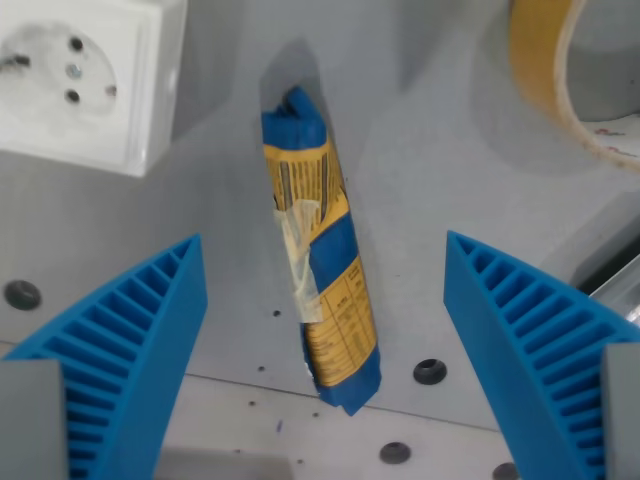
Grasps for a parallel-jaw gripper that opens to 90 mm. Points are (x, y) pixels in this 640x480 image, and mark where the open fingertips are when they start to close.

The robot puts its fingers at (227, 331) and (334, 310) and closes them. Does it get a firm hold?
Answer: No

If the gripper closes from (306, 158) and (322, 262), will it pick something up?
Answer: No

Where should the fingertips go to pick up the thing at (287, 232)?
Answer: [[268, 266], [381, 243]]

